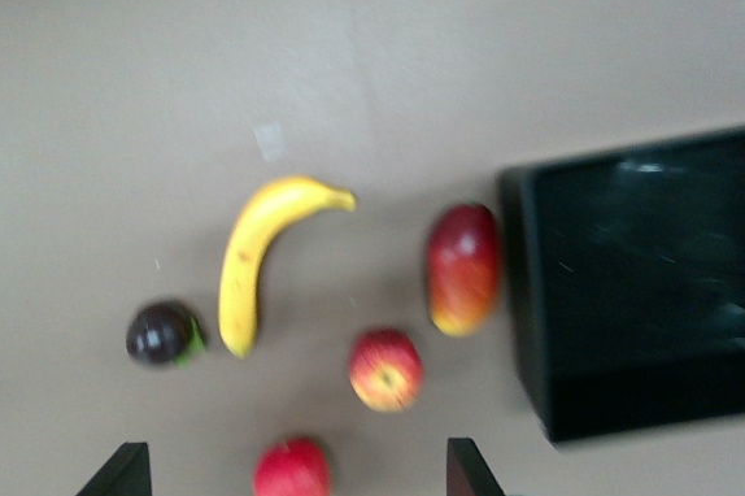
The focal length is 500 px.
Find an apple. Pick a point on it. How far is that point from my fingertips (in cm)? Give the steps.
Where the fingertips would meet: pixel (302, 451), depth ~ 16.4 cm
Apple: pixel (386, 365), depth ~ 44.4 cm
Forward = object depth - fingertip depth = 44.4 - 16.4 = 28.0 cm
Right of the fingertips ~ 5.6 cm
Down from the fingertips ~ 2.9 cm
Straight-line distance = sqrt(forward**2 + right**2 + down**2) = sqrt(28.0**2 + 5.6**2 + 2.9**2) = 28.7 cm
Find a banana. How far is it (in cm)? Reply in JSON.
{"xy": [287, 200], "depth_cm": 43.7}
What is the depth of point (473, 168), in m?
0.460
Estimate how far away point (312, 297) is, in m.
0.493
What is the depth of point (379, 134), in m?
0.453
